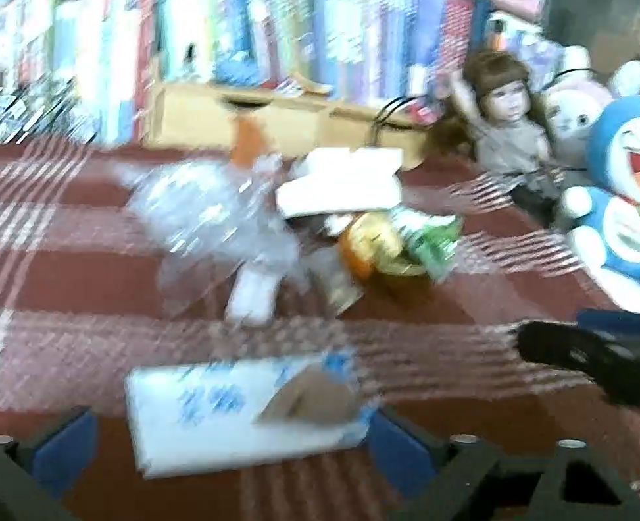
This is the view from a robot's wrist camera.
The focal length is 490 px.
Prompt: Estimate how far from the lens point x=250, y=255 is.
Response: From where the picture was taken, point x=250, y=255 is about 33.3 cm away.

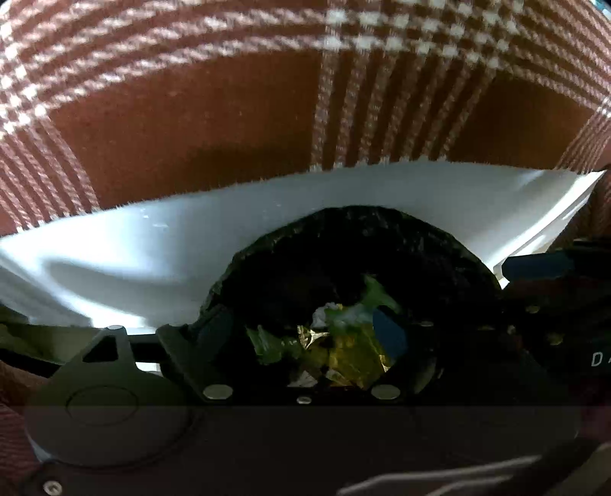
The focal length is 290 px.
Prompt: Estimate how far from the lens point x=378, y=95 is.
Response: From where the picture was taken, point x=378, y=95 is about 11.3 cm away.

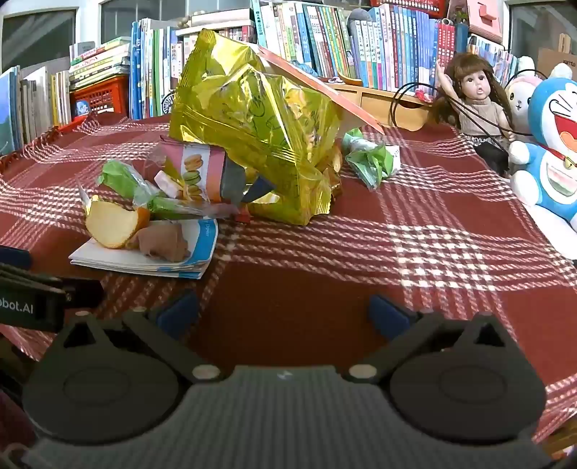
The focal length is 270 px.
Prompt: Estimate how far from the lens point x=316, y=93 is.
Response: From where the picture was taken, point x=316, y=93 is about 18.4 cm away.

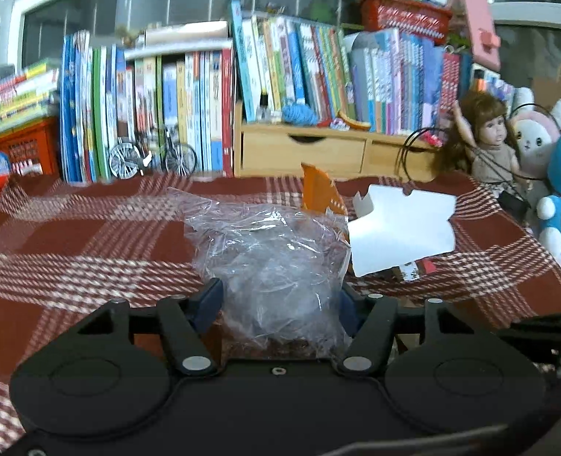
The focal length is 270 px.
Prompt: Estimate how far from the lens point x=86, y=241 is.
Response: From where the picture was taken, point x=86, y=241 is about 25.8 cm away.

